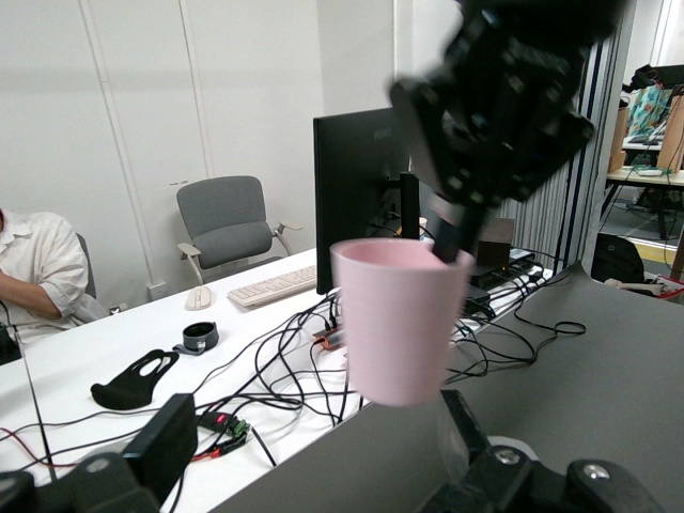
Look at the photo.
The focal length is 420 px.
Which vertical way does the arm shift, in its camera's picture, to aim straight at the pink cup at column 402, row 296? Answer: up
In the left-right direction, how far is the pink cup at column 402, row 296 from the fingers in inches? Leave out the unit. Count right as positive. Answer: 1.7
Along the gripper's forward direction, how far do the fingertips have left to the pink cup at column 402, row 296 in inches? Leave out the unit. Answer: 3.2
